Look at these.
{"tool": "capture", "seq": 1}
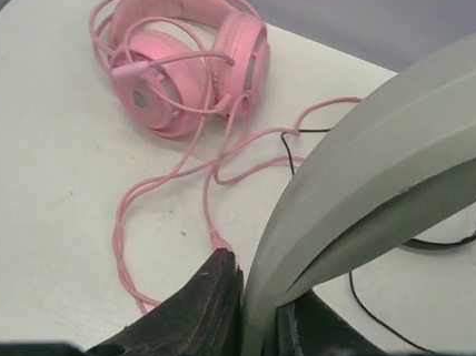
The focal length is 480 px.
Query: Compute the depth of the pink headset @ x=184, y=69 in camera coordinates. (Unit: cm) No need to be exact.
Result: 44
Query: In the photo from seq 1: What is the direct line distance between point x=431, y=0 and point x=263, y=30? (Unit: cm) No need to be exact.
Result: 19
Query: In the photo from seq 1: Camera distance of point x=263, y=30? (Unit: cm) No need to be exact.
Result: 48
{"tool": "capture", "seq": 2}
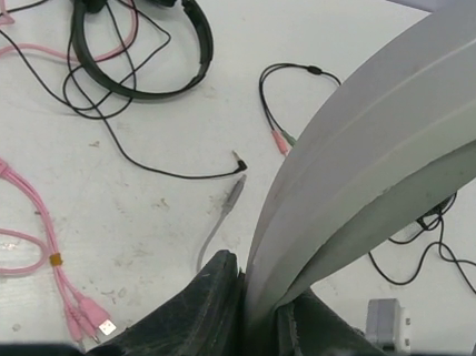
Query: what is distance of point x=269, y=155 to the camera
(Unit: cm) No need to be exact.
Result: 63
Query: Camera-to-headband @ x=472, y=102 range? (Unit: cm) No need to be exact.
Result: 7
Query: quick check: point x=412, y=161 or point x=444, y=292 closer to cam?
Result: point x=412, y=161
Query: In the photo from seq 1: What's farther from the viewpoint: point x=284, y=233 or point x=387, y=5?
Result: point x=387, y=5
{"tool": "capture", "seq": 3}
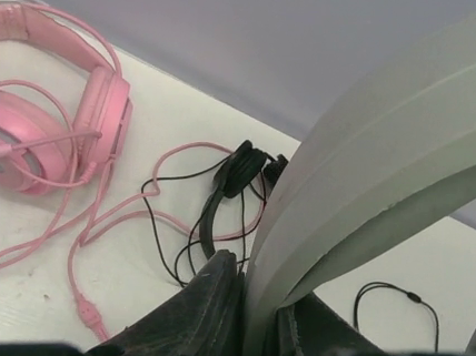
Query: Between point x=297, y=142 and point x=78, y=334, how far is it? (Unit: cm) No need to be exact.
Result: 37
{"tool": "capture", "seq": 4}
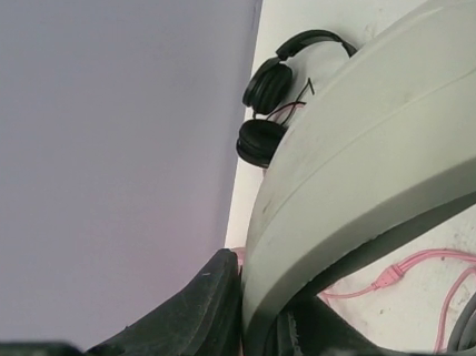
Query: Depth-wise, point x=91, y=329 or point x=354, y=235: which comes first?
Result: point x=354, y=235
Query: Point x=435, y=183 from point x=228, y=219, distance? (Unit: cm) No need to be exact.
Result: 67
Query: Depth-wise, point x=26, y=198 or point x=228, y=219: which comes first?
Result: point x=26, y=198
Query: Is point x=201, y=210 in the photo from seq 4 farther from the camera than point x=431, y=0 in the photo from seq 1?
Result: Yes.
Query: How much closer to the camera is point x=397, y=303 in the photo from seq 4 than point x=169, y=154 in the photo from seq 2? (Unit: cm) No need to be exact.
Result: 10
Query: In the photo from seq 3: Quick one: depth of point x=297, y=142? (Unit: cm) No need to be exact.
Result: 67
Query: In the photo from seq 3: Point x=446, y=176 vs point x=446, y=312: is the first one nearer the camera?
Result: Yes.
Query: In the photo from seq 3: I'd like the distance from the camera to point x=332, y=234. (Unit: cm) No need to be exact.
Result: 9
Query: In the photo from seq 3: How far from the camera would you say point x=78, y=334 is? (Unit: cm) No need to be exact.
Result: 47
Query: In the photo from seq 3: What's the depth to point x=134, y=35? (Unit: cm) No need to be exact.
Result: 59
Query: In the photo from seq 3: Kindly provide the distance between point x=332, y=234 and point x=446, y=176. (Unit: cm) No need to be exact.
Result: 2
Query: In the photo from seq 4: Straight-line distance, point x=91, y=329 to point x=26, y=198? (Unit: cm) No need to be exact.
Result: 20
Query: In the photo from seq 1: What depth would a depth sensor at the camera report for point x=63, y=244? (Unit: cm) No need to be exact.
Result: 45
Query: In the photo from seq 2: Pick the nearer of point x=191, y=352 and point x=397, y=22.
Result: point x=191, y=352
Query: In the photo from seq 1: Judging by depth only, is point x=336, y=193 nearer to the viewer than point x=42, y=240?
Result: Yes.
